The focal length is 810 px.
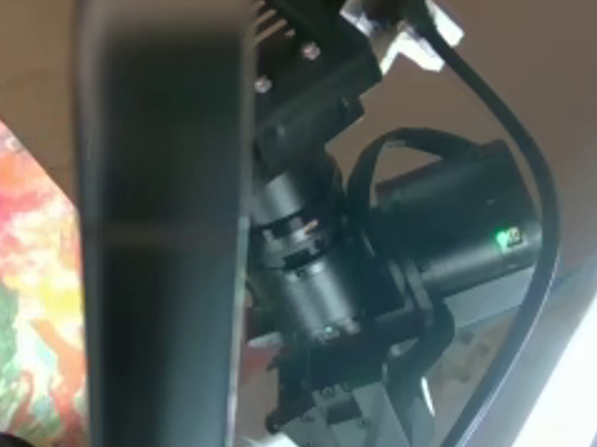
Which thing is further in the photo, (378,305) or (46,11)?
(46,11)

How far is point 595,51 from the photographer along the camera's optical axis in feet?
2.99

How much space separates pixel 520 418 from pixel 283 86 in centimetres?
221.7

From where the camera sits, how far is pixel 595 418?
7.203ft

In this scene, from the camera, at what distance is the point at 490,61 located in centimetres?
91.2

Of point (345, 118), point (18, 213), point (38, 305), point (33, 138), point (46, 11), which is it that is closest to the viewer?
point (345, 118)

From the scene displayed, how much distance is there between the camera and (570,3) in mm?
891

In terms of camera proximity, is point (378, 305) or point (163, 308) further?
point (378, 305)

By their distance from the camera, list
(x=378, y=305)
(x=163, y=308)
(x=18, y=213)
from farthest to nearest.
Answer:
1. (x=18, y=213)
2. (x=378, y=305)
3. (x=163, y=308)

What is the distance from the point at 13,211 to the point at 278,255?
2.36m

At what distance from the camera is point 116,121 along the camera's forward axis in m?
0.04

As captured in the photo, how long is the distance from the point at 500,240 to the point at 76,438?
2895mm

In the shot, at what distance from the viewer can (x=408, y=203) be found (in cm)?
36.6

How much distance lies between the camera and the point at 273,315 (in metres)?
0.38

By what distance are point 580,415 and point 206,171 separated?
2319 millimetres

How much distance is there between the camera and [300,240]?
1.157ft

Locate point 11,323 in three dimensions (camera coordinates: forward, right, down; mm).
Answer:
(2728, -1012, 351)

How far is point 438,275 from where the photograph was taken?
368 millimetres

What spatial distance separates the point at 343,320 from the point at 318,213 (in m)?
0.06

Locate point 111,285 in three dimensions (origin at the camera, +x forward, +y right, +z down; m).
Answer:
(0.050, -0.012, 0.004)

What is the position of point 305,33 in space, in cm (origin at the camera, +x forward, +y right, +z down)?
(28.5, 0.1, -6.5)

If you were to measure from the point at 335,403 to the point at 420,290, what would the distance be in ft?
0.21

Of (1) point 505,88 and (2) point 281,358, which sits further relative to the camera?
(1) point 505,88
